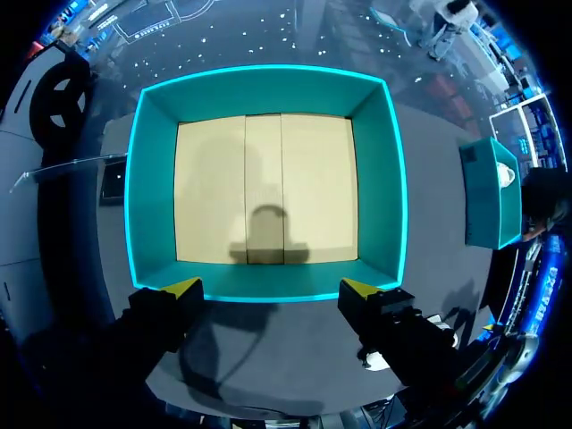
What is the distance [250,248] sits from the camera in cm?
33.4

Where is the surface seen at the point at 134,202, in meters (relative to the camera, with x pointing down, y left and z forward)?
(-0.016, 0.203, 0.207)

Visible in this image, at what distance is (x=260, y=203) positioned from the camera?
0.33 meters

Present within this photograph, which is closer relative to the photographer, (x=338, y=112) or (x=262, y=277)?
(x=262, y=277)

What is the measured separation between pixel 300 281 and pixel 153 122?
337 millimetres

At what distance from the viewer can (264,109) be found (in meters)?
0.31

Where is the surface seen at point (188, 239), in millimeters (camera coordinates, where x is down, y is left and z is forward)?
(50, 175, 330)

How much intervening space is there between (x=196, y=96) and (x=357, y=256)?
0.40m

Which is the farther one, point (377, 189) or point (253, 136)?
point (253, 136)

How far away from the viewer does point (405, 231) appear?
0.20 metres

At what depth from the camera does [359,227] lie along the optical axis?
335 mm

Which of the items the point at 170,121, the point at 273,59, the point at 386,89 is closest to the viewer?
the point at 386,89

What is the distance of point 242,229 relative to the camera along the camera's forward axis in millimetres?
332

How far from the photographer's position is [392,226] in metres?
0.23

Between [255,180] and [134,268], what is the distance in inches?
9.67

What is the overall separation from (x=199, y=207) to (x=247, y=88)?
222 millimetres

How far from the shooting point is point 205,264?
0.32 metres

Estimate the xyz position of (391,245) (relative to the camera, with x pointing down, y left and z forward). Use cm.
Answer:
(4.4, -15.5, 22.9)

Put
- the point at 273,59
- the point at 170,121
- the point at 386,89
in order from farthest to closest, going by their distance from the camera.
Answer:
1. the point at 273,59
2. the point at 170,121
3. the point at 386,89

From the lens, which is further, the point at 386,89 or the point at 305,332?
the point at 305,332

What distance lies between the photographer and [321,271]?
28.8 cm

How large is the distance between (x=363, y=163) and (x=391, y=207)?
0.11 metres

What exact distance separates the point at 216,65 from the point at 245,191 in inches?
12.41
